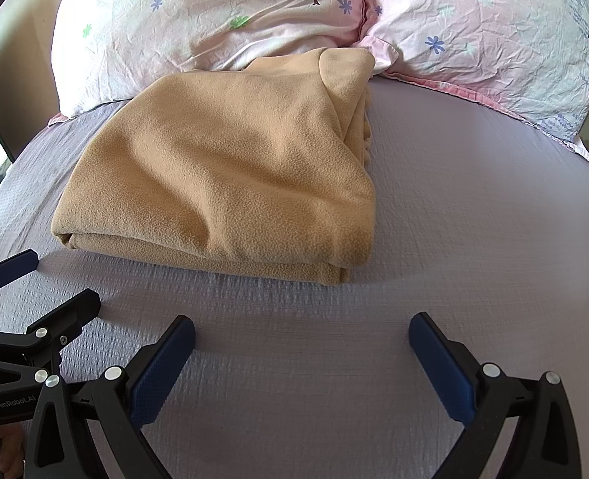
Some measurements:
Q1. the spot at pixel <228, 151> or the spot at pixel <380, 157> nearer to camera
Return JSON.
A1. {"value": "spot at pixel <228, 151>"}

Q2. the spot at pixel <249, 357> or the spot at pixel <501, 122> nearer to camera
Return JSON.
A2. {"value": "spot at pixel <249, 357>"}

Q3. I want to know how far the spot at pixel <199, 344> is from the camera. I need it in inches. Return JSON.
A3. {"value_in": 4.3}

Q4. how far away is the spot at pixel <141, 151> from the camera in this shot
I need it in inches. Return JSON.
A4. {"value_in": 4.9}

